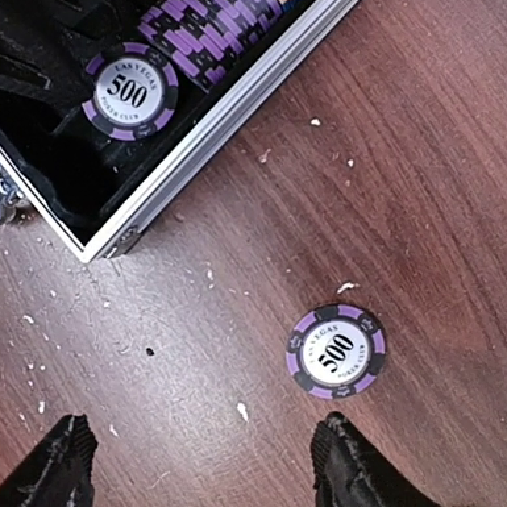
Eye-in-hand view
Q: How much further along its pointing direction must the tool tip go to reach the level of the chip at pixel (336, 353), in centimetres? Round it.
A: Approx. 6 cm.
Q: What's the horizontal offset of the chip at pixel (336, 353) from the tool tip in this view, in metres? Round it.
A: Right: 0.05 m.
